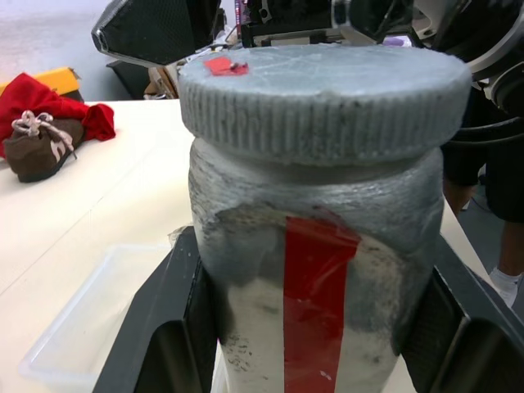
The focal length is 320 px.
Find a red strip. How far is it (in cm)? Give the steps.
Location: (316, 302)
Endpoints: (283, 305), (344, 307)
Size in pixels = √((344 − 283)² + (307 − 305)²) = 61 px
True size ≈ 1.1 cm
Distance = focal length × true size ÷ size in pixels = 320 × 1.1 ÷ 61 = 5.8 cm
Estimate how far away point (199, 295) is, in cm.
6.5
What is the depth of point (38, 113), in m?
0.534
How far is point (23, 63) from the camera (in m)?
0.785
